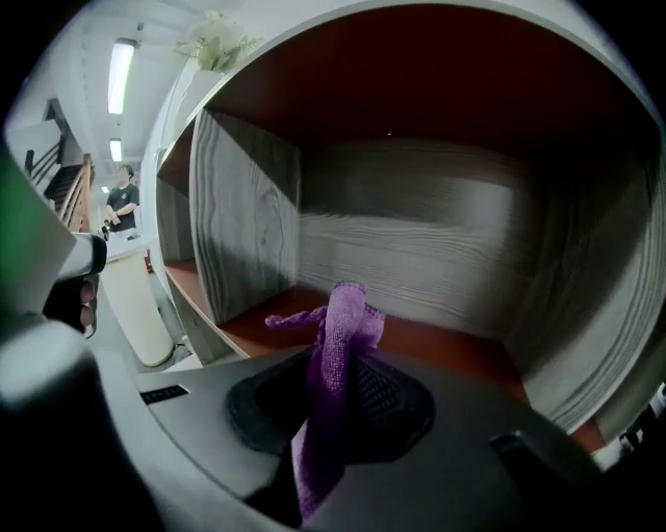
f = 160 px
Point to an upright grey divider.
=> 245,218
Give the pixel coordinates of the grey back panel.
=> 416,234
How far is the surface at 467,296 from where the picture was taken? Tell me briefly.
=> Somewhere near 14.1 cm.
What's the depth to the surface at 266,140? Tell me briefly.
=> 13.8 cm.
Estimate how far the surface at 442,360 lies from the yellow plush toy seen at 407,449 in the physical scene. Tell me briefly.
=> I can't spot any yellow plush toy.
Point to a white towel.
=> I can't spot any white towel.
